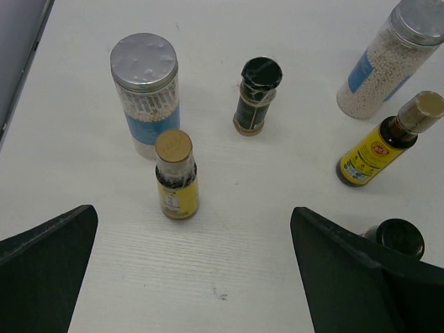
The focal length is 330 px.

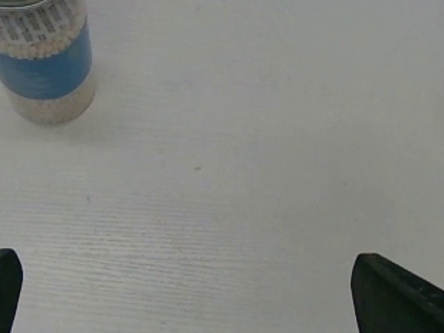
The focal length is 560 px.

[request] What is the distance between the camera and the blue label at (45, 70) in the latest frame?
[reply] 11.9 inches.
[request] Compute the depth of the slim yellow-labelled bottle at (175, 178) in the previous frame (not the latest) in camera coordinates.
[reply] 10.7 inches.
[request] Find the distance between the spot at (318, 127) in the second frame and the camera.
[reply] 15.8 inches.
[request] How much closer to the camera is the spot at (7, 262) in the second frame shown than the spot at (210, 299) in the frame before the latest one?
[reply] 8.0 inches.
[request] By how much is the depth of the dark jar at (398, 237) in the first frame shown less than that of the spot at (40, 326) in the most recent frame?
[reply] 2.1 inches.
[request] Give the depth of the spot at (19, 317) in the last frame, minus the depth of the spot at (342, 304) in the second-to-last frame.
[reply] 9.3 inches.
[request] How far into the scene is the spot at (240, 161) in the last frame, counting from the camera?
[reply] 15.1 inches.
